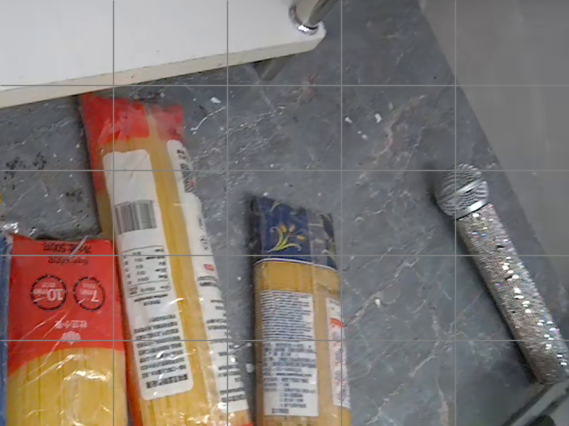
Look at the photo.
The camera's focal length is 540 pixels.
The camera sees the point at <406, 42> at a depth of 717 millimeters.
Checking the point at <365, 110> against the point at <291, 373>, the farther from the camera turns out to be the point at <365, 110>.
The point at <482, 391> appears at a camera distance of 542 millimeters.
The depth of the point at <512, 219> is 699 millimeters.
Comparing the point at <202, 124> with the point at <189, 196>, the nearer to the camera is the point at <189, 196>.
